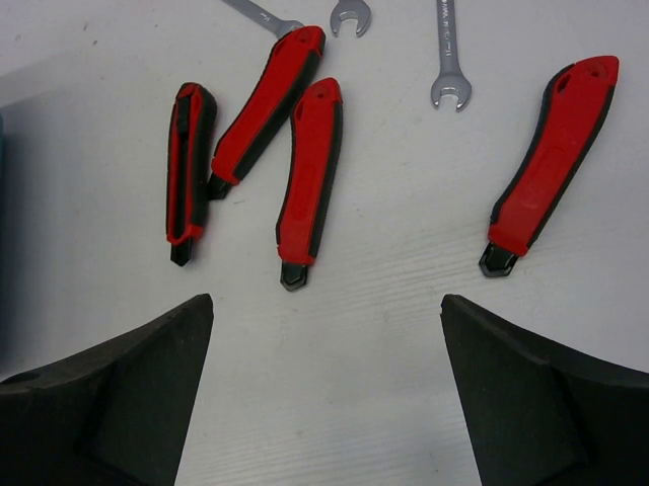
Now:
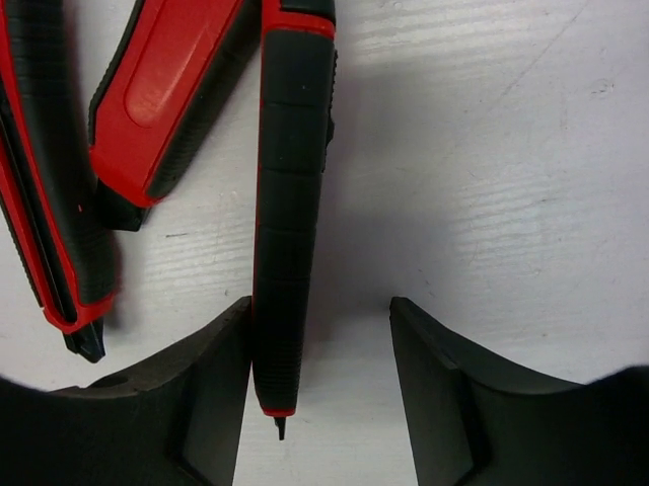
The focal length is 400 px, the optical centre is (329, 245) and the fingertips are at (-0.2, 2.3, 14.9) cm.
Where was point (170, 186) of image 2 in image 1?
[242, 175]
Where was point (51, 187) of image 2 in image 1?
[193, 171]
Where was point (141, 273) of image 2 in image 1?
[217, 225]
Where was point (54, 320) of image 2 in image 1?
[170, 238]
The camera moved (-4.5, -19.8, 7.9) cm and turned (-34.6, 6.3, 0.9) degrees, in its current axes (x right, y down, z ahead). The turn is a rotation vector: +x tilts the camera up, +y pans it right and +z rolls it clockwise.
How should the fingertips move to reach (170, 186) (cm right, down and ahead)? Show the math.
Same point in image 1: (242, 175)
Lens distortion: small
With the camera's turn undone = (242, 175) rotated by (34.6, -6.3, -0.9) degrees = (145, -157)
Parallax in y = -157 - 186 = -343 px
Pixels from centre = -157 - 245 = -402 px
Depth = (focal length × move down - pixels from centre × move ahead) / parallax = (400 × (-19.8) - (-402) × 7.9) / (-343) = (-7920 - (-3175.8)) / (-343) = -4744.2 / (-343) = 13.8 cm
Right of the camera = (x - centre x) × depth / focal length = (170 - 329) × 13.8 / 400 = -5.5 cm
Down from the camera = (y - centre y) × depth / focal length = (186 - 245) × 13.8 / 400 = -2.0 cm
From the fingertips = (right, down, depth) - fingertips = (-5.5, -2.0, 13.8) - (-0.2, 2.3, 14.9) = (-5.3, -4.3, -1.1) cm
Is that point where the fingertips would close? no
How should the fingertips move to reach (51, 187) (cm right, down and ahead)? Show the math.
Same point in image 1: (193, 171)
Lens distortion: small
With the camera's turn undone = (193, 171) rotated by (34.6, -6.3, -0.9) degrees = (68, -169)
Parallax in y = -169 - 187 = -356 px
Pixels from centre = -169 - 245 = -414 px
Depth = (focal length × move down - pixels from centre × move ahead) / parallax = (400 × (-19.8) - (-414) × 7.9) / (-356) = (-7920 - (-3270.6)) / (-356) = -4649.4 / (-356) = 13.1 cm
Right of the camera = (x - centre x) × depth / focal length = (51 - 329) × 13.1 / 400 = -9.1 cm
Down from the camera = (y - centre y) × depth / focal length = (187 - 245) × 13.1 / 400 = -1.9 cm
From the fingertips = (right, down, depth) - fingertips = (-9.1, -1.9, 13.1) - (-0.2, 2.3, 14.9) = (-8.9, -4.2, -1.8) cm
Is that point where the fingertips would close? no
